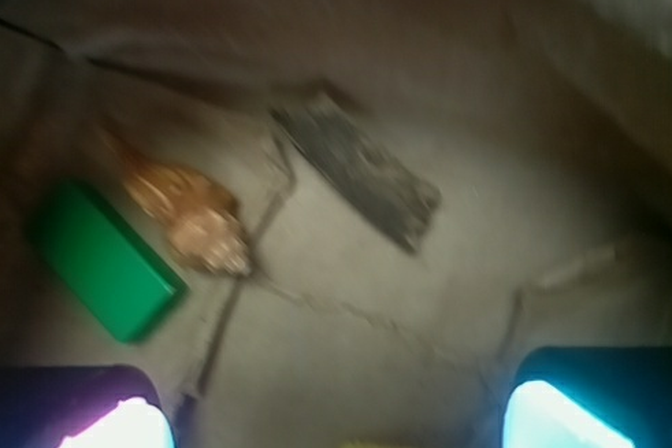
### What does the green block measure across?
1: 0.057 meters
2: 0.031 meters
2

